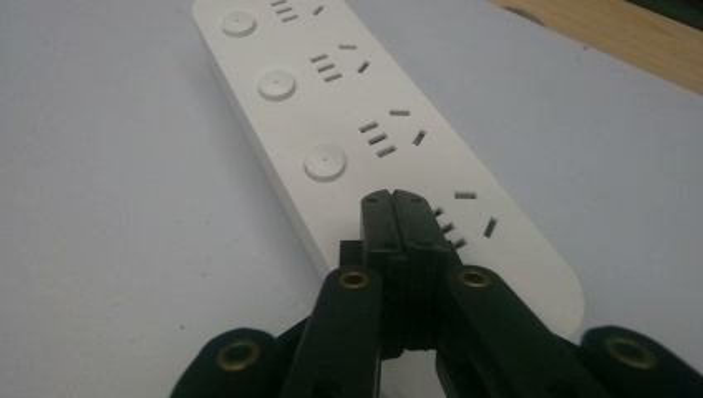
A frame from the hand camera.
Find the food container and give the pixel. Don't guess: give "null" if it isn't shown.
null

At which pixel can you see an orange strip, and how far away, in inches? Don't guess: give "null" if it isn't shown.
null

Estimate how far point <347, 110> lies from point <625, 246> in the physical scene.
5.2 inches

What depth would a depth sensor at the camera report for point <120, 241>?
5.7 inches

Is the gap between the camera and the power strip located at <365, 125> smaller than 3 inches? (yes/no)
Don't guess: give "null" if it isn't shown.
No

